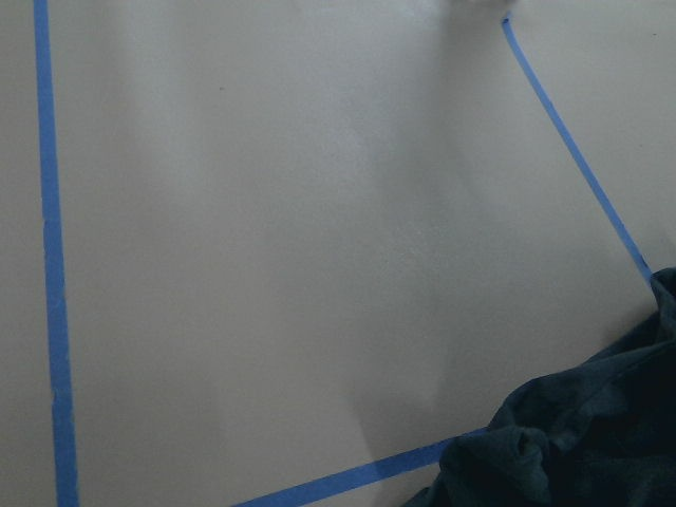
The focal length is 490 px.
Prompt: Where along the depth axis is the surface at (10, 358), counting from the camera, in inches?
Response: Close to 10.3 in.

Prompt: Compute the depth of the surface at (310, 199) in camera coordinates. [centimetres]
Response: About 34.3 cm from the camera.

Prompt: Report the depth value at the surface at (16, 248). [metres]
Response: 0.289 m from the camera.

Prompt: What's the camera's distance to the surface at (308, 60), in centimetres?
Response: Estimated at 40.3 cm.

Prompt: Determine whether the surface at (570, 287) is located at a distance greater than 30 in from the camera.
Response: no

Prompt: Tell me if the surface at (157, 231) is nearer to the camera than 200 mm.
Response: no

